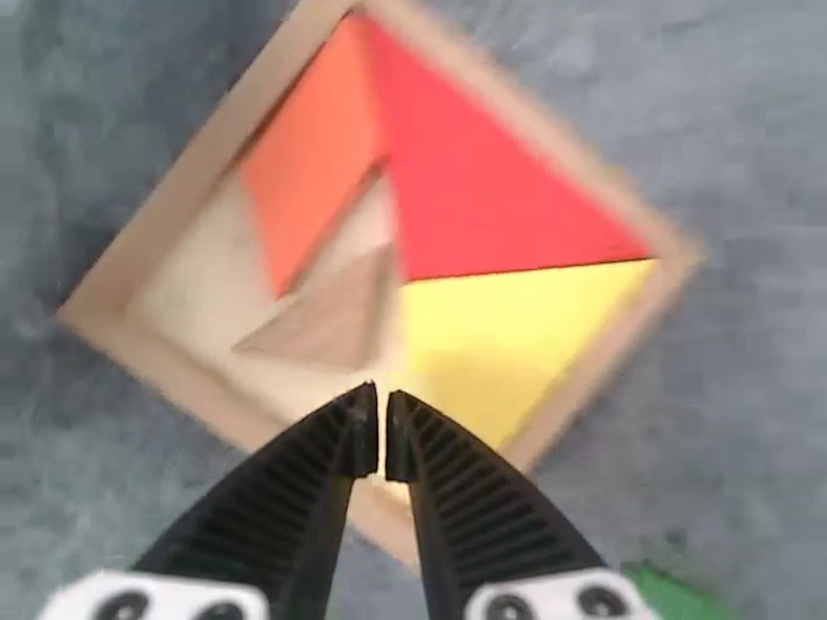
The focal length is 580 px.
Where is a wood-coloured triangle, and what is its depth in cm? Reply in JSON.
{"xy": [330, 318], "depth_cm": 15.7}
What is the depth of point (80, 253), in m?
0.153
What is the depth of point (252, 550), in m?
0.082
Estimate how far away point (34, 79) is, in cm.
14.7
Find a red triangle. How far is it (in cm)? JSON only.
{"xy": [492, 182], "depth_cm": 15.1}
